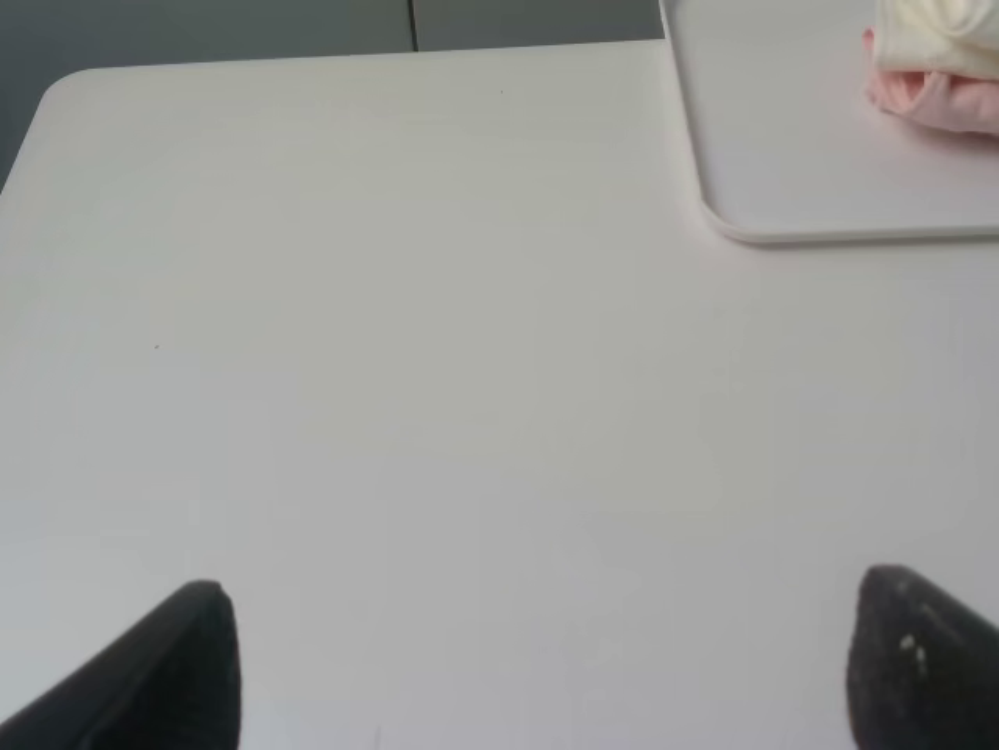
How far am I from the pink towel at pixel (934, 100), measured at the fingertips? [m] -> approx. 0.441 meters
How far am I from the tray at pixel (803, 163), measured at the fingertips? [m] -> approx. 0.448 meters
